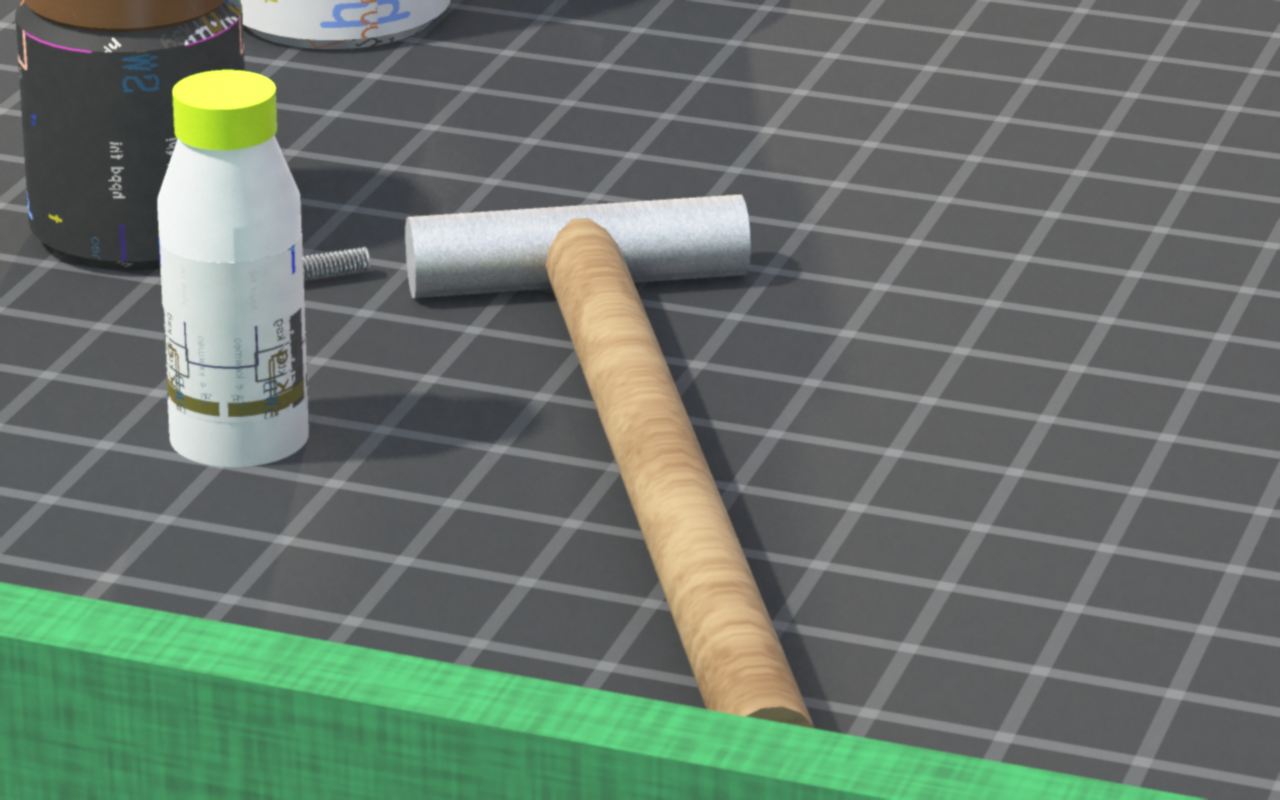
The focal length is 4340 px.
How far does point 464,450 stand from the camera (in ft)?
4.324

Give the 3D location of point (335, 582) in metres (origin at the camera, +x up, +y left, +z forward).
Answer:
(-0.052, 0.087, 1.243)

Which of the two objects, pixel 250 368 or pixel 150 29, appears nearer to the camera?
pixel 250 368

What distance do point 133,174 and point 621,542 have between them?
0.807 ft

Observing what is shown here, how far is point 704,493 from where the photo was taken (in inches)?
48.83

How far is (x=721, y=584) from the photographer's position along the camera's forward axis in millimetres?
1190

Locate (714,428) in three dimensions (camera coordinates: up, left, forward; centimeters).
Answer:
(-0.9, -2.3, 133.2)

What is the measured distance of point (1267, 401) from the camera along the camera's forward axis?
4.426ft

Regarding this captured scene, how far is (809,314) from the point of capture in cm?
140.5

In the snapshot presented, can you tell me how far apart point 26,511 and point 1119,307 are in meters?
0.366

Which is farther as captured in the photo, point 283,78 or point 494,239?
point 283,78

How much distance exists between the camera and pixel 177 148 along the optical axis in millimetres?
1280

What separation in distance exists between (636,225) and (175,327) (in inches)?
7.21

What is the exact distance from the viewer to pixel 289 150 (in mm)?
1526

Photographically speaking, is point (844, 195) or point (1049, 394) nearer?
point (1049, 394)

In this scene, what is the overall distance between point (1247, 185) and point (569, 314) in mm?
272

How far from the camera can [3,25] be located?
1633 mm

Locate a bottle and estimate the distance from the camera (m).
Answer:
(232, 277), 1.280 m
